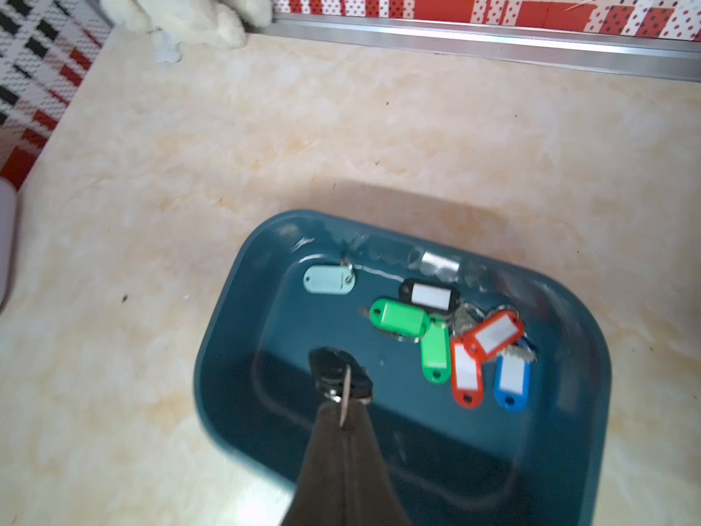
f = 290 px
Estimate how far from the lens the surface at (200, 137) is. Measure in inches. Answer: Roughly 13.8 in
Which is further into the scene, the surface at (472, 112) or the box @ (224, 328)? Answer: The surface at (472, 112)
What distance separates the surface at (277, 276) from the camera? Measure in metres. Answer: Roughly 0.272 m
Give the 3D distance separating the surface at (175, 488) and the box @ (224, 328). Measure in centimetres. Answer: Roughly 15.2 cm
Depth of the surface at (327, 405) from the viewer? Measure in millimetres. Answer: Roughly 100 mm
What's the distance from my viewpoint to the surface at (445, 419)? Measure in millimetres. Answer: Roughly 231 mm
